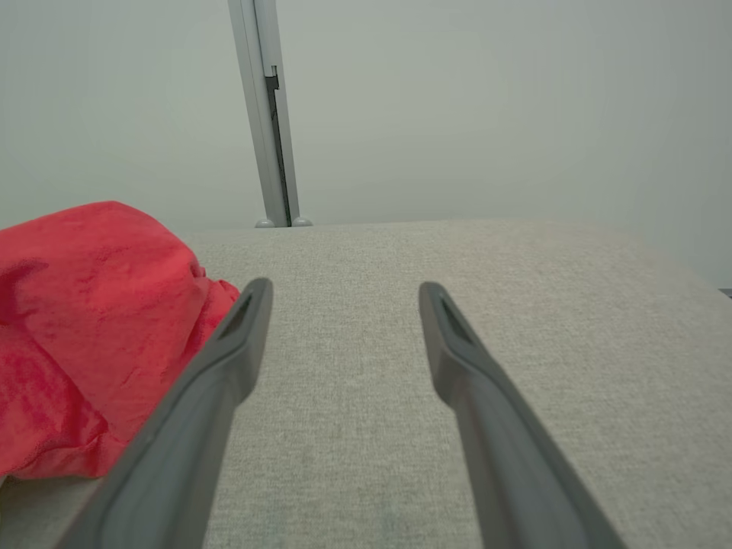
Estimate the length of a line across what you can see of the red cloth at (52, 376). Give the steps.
Actual span ~ 11.5 cm
Edge pixels: (6, 228), (83, 475)
Span in pixels = sqrt((83 - 6)**2 + (475 - 228)**2) = 259 px
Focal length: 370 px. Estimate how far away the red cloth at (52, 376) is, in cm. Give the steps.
Depth = focal length * actual span / span in pixels = 370 * 11.5 / 259 = 16.4 cm
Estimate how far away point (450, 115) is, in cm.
60.0
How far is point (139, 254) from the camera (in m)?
0.18
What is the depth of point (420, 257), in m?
0.34
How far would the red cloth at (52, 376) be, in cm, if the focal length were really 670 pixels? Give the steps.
Depth = focal length * actual span / span in pixels = 670 * 11.5 / 259 = 29.7 cm
